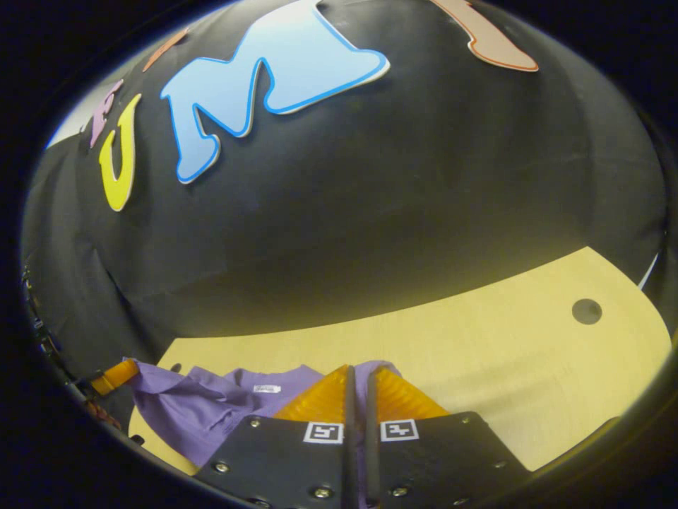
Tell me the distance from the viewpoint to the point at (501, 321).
about 24.4 centimetres

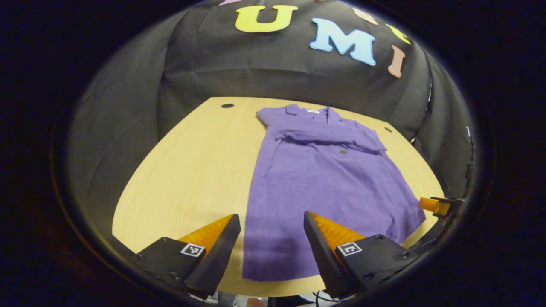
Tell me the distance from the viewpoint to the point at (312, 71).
about 59.1 centimetres

